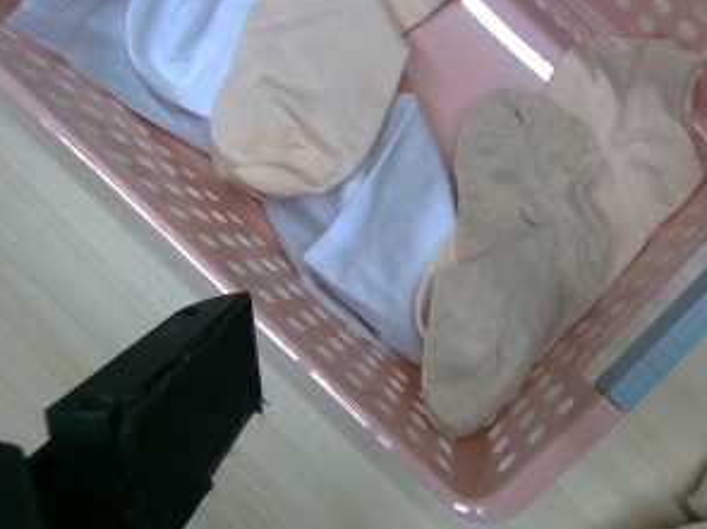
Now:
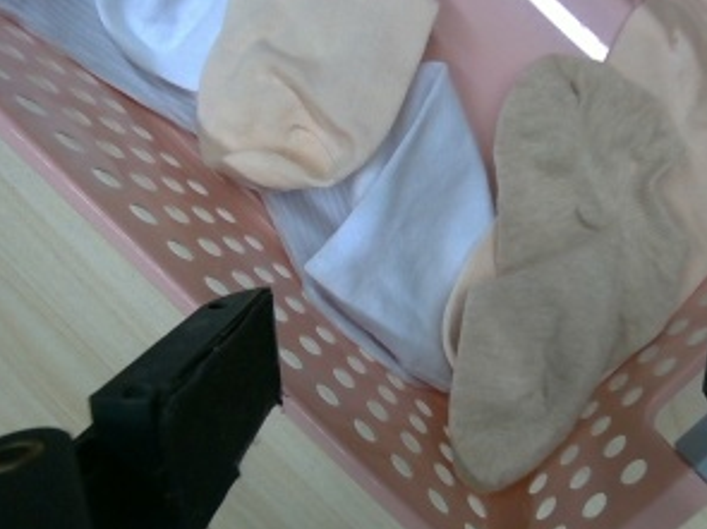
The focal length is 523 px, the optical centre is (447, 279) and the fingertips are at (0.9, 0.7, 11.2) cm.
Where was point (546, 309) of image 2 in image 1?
[498, 288]
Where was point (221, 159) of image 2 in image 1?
[232, 171]
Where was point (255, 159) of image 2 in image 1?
[260, 171]
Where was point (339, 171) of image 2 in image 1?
[330, 180]
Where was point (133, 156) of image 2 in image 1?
[161, 169]
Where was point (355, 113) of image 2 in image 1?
[343, 134]
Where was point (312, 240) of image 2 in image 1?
[306, 238]
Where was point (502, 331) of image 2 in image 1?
[463, 307]
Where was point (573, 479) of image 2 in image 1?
[522, 421]
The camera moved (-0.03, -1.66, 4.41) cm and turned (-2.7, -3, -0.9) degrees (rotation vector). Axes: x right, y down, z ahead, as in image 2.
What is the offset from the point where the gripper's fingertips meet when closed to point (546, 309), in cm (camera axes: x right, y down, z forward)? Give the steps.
Match in image 1: (498, 288)
Lens distortion: small
Corrected for the turn = (498, 288) rotated by (2.7, 3, 0.9) degrees = (526, 264)
Shift in y = 264 − 309 = -45 px
Pixels from centre = 264 − 279 = -15 px
Depth = (focal length × move down − pixels from centre × move ahead) ÷ shift = (523 × (-1.66) − (-15) × 4.41) ÷ (-45) = (-868.18 − (-66.15)) ÷ (-45) = -802.03 ÷ (-45) = 17.8 cm
Right of the camera = (x − centre x) × depth ÷ focal length = (546 − 447) × 17.8 ÷ 523 = 3.4 cm
Down from the camera = (y − centre y) × depth ÷ focal length = (309 − 279) × 17.8 ÷ 523 = 1.0 cm
From the fingertips = (right, down, depth) − fingertips = (3.4, 1.0, 17.8) − (0.9, 0.7, 11.2) = (2.5, 0.3, 6.6) cm
Would the fingertips close on that exact spot? no
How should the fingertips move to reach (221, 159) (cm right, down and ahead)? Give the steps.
Match in image 1: (232, 171)
Lens distortion: small
Corrected for the turn = (232, 171) rotated by (2.7, 3, 0.9) degrees = (263, 144)
Shift in x = 263 − 221 = 42 px
Pixels from centre = 263 − 447 = -184 px
Depth = (focal length × move right − pixels from centre × move ahead) ÷ shift = (523 × (-0.03) − (-184) × 4.41) ÷ 42 = (-15.69 − (-811.44)) ÷ 42 = 795.75 ÷ 42 = 18.9 cm
Right of the camera = (x − centre x) × depth ÷ focal length = (221 − 447) × 18.9 ÷ 523 = -8.2 cm
Down from the camera = (y − centre y) × depth ÷ focal length = (159 − 279) × 18.9 ÷ 523 = -4.3 cm
From the fingertips = (right, down, depth) − fingertips = (-8.2, -4.3, 18.9) − (0.9, 0.7, 11.2) = (-9.1, -5.0, 7.7) cm
Would the fingertips close on that exact spot? no
